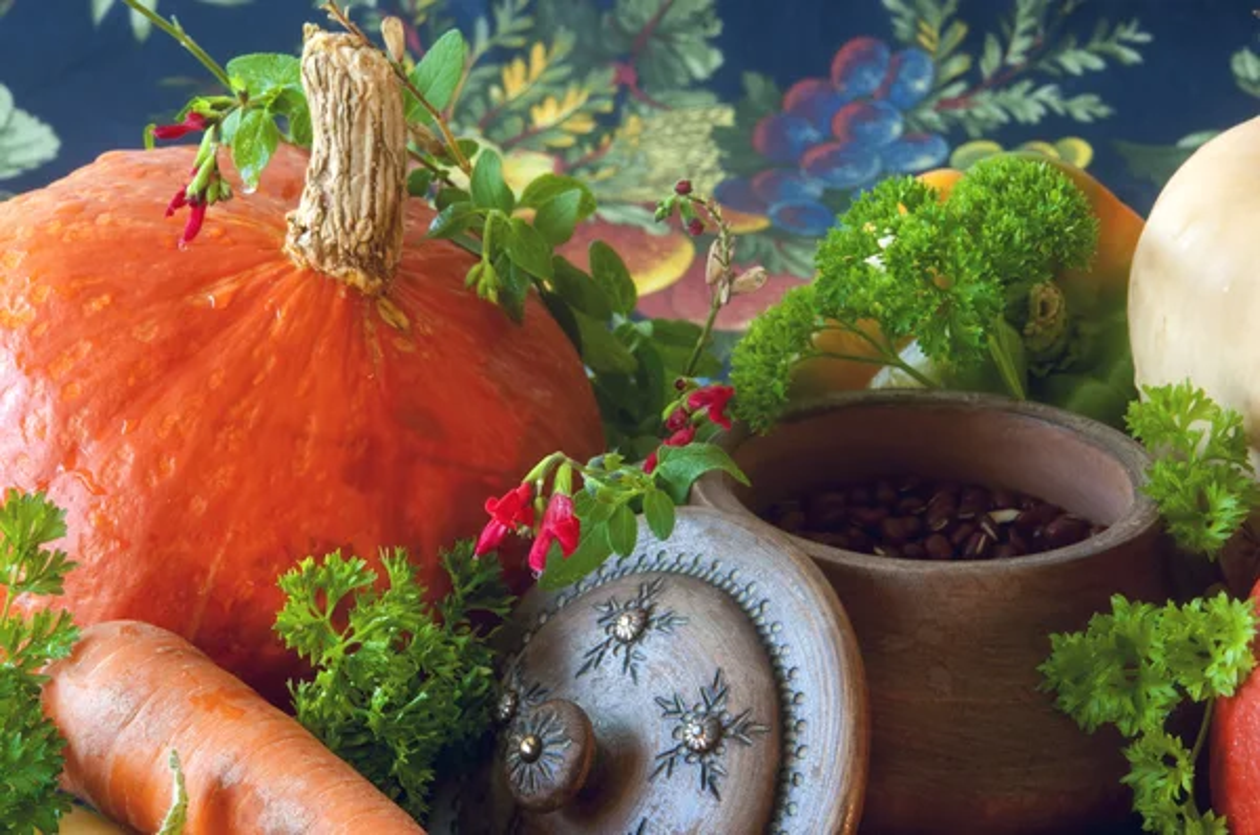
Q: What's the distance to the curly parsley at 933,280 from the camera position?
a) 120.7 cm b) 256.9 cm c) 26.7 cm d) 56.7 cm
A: d)
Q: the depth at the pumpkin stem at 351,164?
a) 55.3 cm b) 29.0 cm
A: a)
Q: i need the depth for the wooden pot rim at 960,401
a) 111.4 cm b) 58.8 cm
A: b)
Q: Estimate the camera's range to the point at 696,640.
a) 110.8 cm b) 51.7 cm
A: b)
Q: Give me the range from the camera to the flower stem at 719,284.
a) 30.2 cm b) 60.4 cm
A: b)
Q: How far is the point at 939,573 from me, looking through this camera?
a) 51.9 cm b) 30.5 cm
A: a)
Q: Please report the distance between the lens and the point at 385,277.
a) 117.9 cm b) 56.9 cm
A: b)
